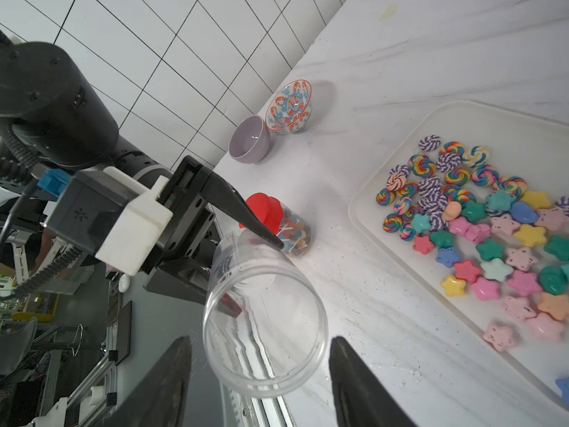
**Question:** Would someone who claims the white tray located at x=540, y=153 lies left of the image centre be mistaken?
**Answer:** yes

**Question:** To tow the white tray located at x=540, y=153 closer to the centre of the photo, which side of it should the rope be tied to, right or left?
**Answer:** left

